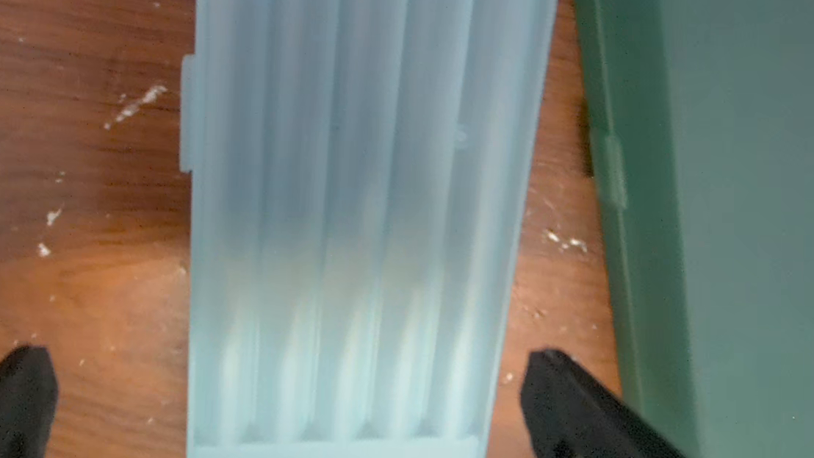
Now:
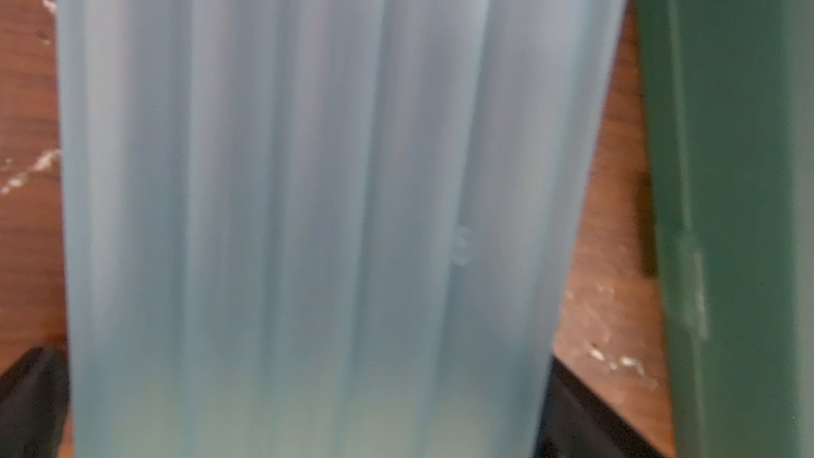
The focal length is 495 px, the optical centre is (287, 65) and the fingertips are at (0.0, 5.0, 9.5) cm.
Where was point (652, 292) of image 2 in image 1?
[590, 187]
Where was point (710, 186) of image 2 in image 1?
[621, 95]
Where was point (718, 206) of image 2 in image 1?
[627, 108]
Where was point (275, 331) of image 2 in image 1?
[331, 201]
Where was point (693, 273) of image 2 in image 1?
[615, 160]
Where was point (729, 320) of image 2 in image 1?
[638, 189]
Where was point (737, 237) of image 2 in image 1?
[639, 127]
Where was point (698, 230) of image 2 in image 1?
[616, 127]
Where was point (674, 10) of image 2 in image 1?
out of view
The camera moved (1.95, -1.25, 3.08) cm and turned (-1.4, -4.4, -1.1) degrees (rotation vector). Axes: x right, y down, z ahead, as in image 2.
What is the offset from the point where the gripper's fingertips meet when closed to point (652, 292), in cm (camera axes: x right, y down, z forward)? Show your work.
In image 1: (590, 187)
Lens distortion: small
Without the rotation = (590, 187) rotated by (1.4, 4.4, 1.1) degrees = (640, 187)
Shift in y = 187 − 292 = -105 px
Pixels from centre = 187 − 65 = 122 px
Depth = (focal length × move down − pixels from centre × move ahead) ÷ shift = (495 × (-1.25) − 122 × 3.08) ÷ (-105) = (-618.75 − 375.76) ÷ (-105) = -994.51 ÷ (-105) = 9.5 cm
Right of the camera ≈ 7.0 cm
Down from the camera ≈ 4.1 cm
Offset = (right, down, depth) − fingertips = (7.0, 4.1, 9.5) − (0.0, 5.0, 9.5) = (7.0, -0.9, 0.0) cm
Is that point where the fingertips would close? no
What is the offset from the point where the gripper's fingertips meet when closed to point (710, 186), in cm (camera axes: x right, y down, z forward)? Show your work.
In image 1: (621, 95)
Lens distortion: small
Without the rotation = (621, 95) rotated by (1.4, 4.4, 1.1) degrees = (678, 91)
Shift in y = 91 − 186 = -95 px
Pixels from centre = 91 − 65 = 26 px
Depth = (focal length × move down − pixels from centre × move ahead) ÷ shift = (495 × (-1.25) − 26 × 3.08) ÷ (-95) = (-618.75 − 80.08) ÷ (-95) = -698.83 ÷ (-95) = 7.4 cm
Right of the camera = (x − centre x) × depth ÷ focal length = (710 − 287) × 7.4 ÷ 495 = 6.3 cm
Down from the camera = (y − centre y) × depth ÷ focal length = (186 − 65) × 7.4 ÷ 495 = 1.8 cm
Offset = (right, down, depth) − fingertips = (6.3, 1.8, 7.4) − (0.0, 5.0, 9.5) = (6.3, -3.2, -2.1) cm
Is that point where the fingertips would close? no
